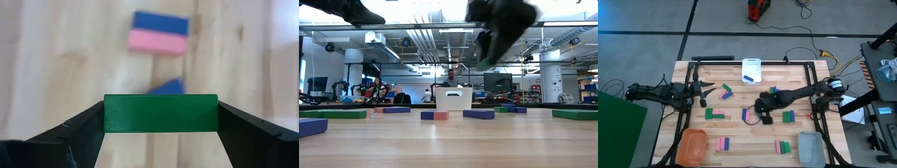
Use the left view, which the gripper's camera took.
<question>What is the Euclidean distance from the gripper fingertips to the single blue block seen at (169, 87)? (in cm) Just the number.</question>
<answer>9.0</answer>
<question>What is the Euclidean distance from the gripper fingertips to the green block seen at (160, 113)? (in cm) Just the number.</question>
<answer>1.8</answer>
